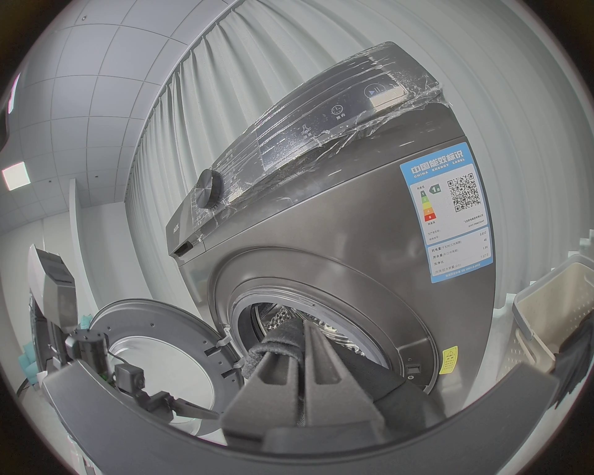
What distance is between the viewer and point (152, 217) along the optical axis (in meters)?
1.644

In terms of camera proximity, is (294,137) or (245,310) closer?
(294,137)

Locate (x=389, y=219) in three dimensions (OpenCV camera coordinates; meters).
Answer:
(0.081, -0.015, 0.131)

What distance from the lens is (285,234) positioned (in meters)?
0.185

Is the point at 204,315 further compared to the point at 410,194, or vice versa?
the point at 204,315

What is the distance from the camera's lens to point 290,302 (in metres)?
0.216

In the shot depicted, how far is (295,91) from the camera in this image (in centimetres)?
14.2

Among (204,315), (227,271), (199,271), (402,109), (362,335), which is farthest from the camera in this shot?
(204,315)

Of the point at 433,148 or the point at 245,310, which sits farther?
the point at 245,310

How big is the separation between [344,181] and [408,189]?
57mm

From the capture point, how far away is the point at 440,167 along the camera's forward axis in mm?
100

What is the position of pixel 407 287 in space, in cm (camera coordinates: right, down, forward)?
(10.8, 5.0, 13.6)

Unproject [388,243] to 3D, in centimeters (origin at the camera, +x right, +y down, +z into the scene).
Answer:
(8.3, 0.6, 13.6)

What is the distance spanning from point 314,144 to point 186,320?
431 millimetres

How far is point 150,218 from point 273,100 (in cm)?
214.1

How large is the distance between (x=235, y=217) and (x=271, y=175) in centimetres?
8.6

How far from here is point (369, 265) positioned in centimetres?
15.0

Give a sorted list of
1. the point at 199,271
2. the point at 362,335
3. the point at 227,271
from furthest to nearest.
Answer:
1. the point at 199,271
2. the point at 227,271
3. the point at 362,335

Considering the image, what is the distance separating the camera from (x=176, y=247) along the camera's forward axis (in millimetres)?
329

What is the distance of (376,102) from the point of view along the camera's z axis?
10.3 centimetres

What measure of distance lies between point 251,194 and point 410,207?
168 millimetres

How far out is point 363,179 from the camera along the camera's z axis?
132mm

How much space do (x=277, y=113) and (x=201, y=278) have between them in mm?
347
